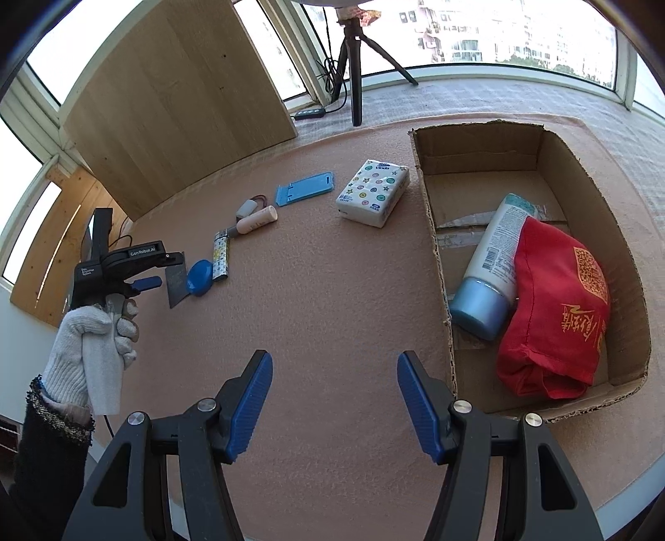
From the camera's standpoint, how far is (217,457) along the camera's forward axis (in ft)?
0.187

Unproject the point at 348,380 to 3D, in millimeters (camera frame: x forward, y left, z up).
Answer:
(200, -12, -75)

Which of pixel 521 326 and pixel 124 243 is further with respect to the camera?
pixel 124 243

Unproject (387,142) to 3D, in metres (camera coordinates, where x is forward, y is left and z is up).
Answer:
(0.308, -0.074, 0.202)

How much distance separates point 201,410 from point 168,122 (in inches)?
21.29

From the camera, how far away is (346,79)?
412 mm

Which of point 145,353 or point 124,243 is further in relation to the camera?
point 124,243

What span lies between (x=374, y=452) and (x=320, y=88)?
0.565 meters

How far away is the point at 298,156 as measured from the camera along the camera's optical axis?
14.23 inches

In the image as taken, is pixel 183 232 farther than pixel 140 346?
Yes

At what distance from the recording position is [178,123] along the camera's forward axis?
354 millimetres

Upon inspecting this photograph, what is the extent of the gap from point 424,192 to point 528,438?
169 millimetres

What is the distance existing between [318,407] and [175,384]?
0.648 feet

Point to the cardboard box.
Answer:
[440,258]

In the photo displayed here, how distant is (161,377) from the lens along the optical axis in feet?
0.901

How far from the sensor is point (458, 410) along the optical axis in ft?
0.220

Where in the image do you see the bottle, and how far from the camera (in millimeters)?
(495, 261), 161 millimeters

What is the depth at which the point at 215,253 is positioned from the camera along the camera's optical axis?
1.027 ft

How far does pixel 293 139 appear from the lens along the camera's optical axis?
0.399m
